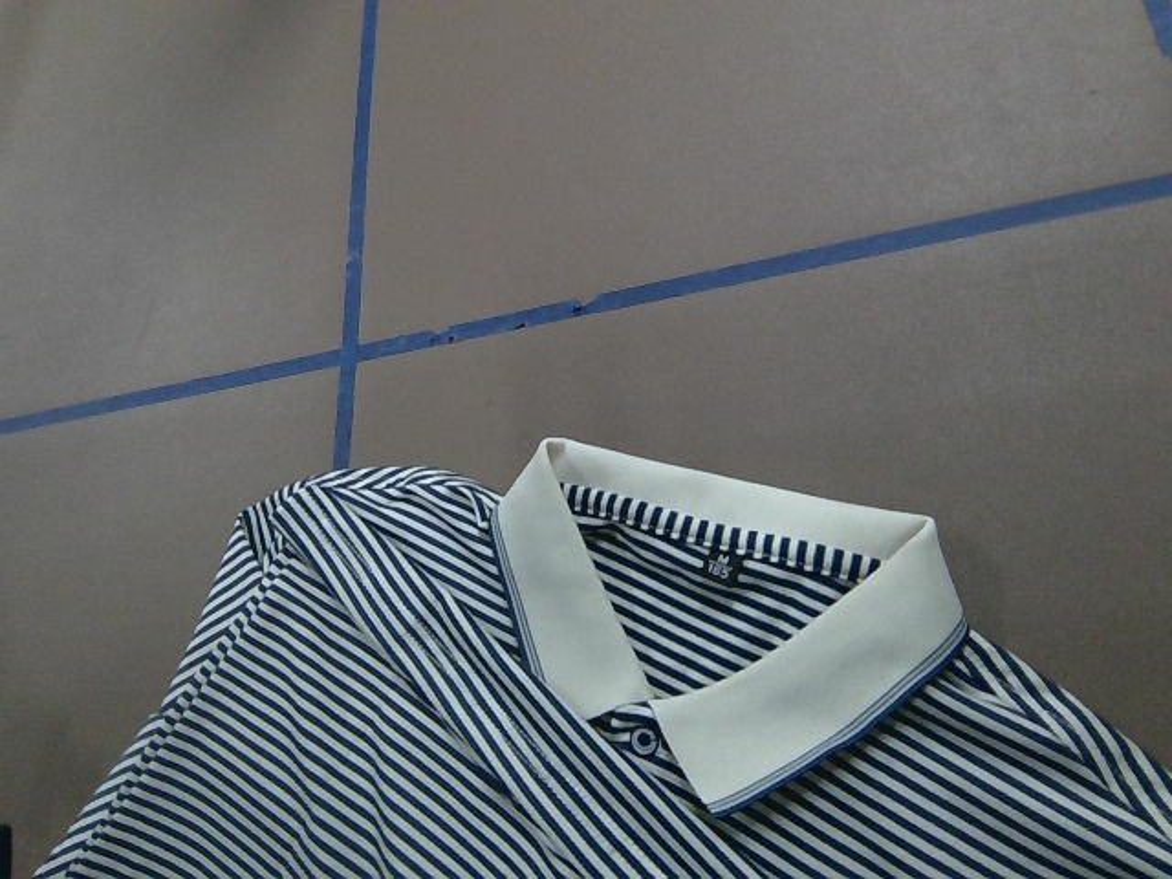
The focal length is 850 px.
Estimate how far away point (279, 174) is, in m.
0.509
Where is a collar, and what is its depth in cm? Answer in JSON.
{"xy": [742, 733], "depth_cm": 31.3}
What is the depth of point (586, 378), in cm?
39.2
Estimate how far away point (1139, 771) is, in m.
0.273
